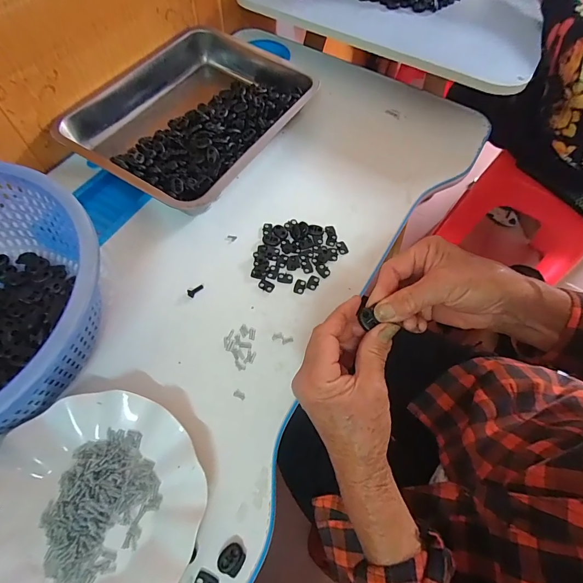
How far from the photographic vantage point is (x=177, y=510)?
0.967 ft

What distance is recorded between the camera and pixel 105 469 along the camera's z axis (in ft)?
1.000

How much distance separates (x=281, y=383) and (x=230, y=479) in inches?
3.79

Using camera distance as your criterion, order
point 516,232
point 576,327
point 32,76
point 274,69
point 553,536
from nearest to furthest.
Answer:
1. point 553,536
2. point 576,327
3. point 32,76
4. point 274,69
5. point 516,232

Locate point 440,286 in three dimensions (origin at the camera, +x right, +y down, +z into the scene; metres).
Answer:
(0.118, -0.004, 0.284)

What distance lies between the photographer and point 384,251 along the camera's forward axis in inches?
17.27

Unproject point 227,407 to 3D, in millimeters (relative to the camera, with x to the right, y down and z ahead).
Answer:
(-62, 112, 344)

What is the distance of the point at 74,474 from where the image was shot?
11.93 inches

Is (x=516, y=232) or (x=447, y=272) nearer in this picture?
(x=447, y=272)

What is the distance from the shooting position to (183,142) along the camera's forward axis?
0.470 meters

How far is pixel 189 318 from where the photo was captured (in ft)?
1.273

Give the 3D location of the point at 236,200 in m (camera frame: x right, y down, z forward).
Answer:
(-0.069, -0.115, 0.456)

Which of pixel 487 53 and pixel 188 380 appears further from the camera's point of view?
pixel 487 53

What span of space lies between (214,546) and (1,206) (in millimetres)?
393

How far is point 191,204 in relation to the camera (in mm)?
403

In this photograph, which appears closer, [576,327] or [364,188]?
[576,327]

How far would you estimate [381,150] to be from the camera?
1.901 feet

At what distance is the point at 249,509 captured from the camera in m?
0.308

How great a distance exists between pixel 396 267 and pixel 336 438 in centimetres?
15.2

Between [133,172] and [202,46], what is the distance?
29.7 centimetres

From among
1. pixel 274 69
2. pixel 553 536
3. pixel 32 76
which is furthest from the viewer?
pixel 274 69

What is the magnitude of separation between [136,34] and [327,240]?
1.287 ft

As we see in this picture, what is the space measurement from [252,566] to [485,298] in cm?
28.4
